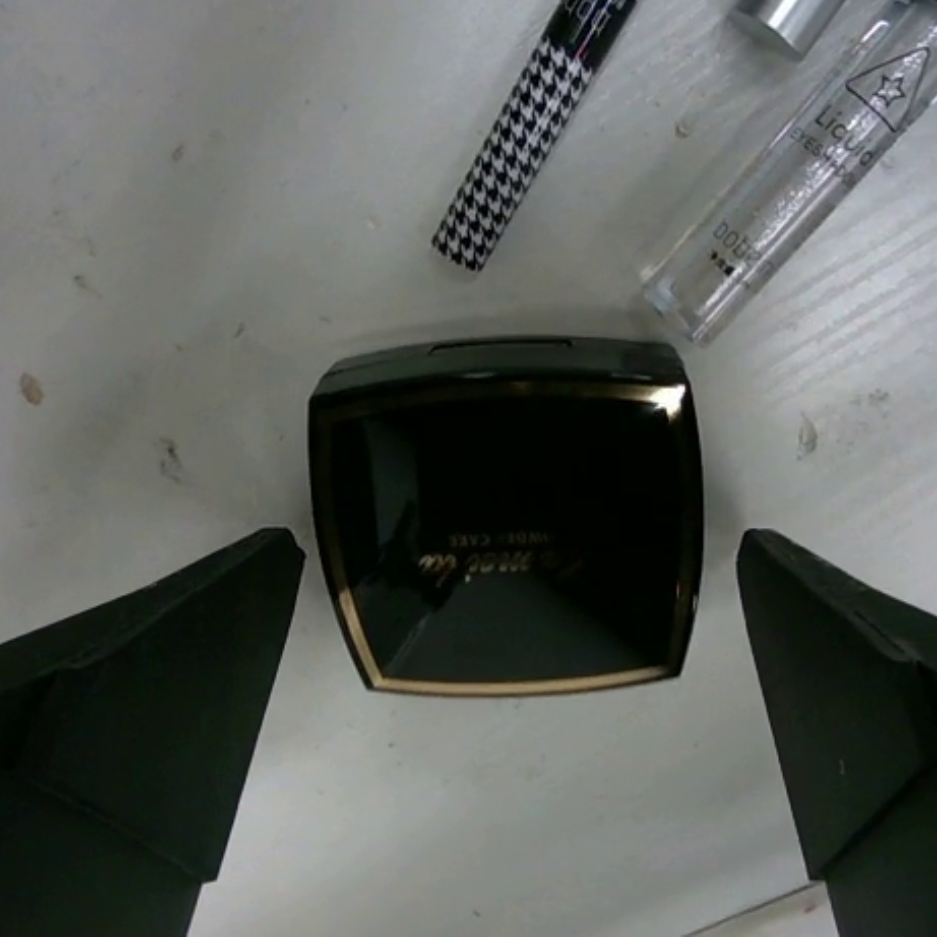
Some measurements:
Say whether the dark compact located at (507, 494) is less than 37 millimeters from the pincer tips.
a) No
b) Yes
b

